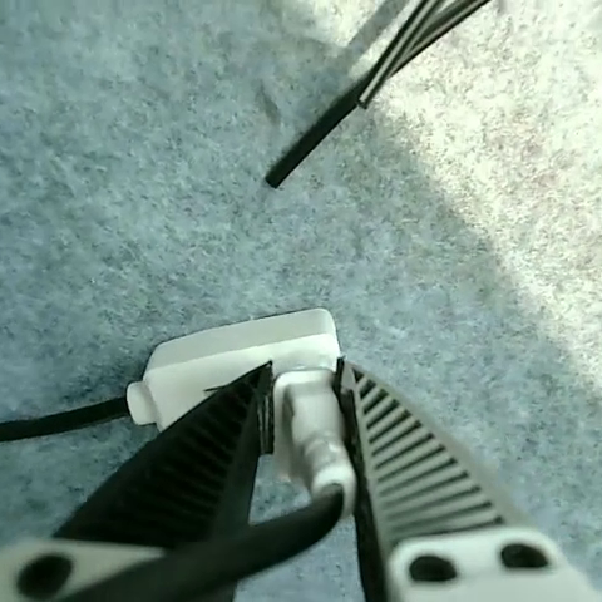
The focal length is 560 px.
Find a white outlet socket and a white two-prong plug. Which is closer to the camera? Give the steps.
White outlet socket: pixel (228, 358), depth ≈ 14.1 cm
White two-prong plug: pixel (314, 440), depth ≈ 11.1 cm
Compare the depths: 11.1 < 14.1
Answer: white two-prong plug
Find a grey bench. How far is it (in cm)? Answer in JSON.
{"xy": [67, 190], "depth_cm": 13.9}
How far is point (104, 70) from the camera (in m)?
0.13
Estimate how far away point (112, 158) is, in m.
0.14
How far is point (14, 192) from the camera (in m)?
0.14
